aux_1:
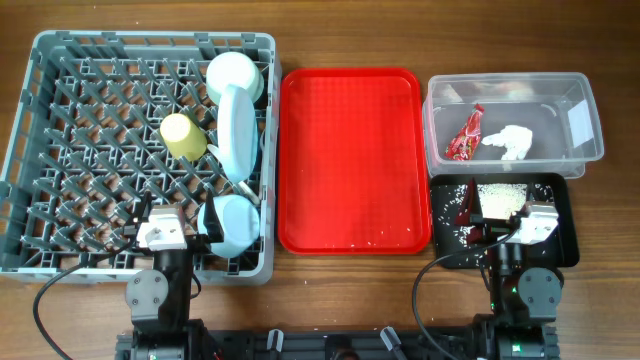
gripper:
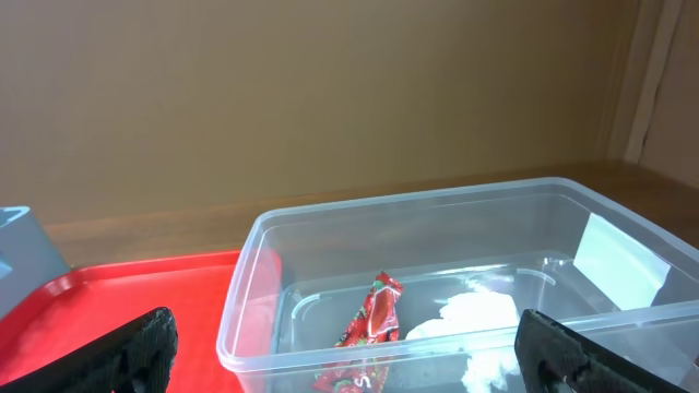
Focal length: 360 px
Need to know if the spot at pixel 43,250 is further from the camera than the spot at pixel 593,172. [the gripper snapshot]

no

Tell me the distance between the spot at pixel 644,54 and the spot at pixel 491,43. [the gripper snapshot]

About 0.250 m, straight-line.

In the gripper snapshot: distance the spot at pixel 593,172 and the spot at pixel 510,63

I get 0.229 m.

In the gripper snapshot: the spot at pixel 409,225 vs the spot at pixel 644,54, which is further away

The farther one is the spot at pixel 644,54.

